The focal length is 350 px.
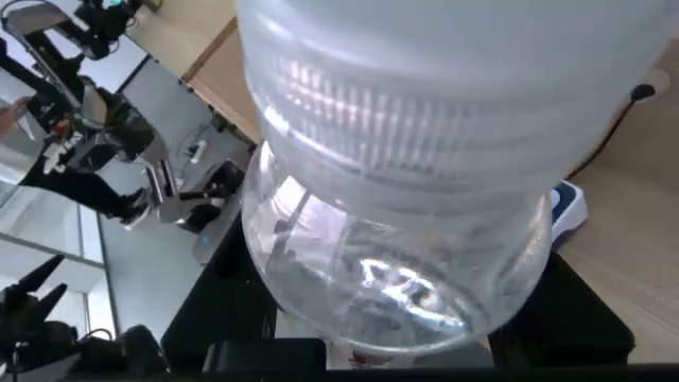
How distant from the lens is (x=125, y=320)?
231.0 centimetres

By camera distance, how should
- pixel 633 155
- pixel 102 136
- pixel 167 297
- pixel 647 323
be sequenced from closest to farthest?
pixel 647 323 → pixel 633 155 → pixel 102 136 → pixel 167 297

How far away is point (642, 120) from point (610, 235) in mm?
154

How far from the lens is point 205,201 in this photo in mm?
1724

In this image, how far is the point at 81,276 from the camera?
2743 mm

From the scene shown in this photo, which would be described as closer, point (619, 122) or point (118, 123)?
point (619, 122)

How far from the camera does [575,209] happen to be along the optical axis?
40.7 cm

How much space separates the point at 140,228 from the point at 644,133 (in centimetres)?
314.0

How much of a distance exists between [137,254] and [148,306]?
579 mm

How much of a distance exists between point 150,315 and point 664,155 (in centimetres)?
252.4

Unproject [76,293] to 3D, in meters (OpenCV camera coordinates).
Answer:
(-2.112, 0.845, 2.766)

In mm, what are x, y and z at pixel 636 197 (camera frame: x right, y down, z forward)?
(347, 10, 399)

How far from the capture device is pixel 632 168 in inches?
16.23

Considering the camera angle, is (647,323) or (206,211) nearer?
(647,323)

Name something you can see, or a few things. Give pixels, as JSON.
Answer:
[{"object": "bottle", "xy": [403, 212]}]

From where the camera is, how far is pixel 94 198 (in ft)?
8.375

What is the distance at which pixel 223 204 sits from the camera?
1.763 meters

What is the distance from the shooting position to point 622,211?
15.79 inches
